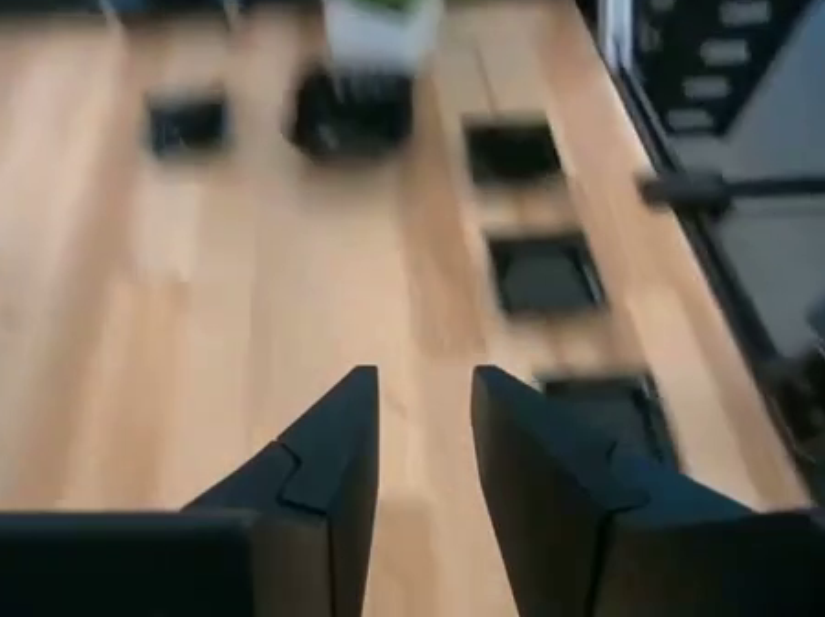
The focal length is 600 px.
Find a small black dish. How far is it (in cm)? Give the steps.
Position in the image: (543, 266)
Edge pixels: (493, 279), (597, 270)
Size in the image = sqrt((597 - 493)^2 + (279 - 270)^2) = 104 px
Actual size ≈ 6.4 cm
Depth = focal length * actual size / size in the image = 600 * 6.4 / 104 = 36.9 cm
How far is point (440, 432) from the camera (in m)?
0.310
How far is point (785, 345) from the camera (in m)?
0.337
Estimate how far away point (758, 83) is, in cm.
62.9
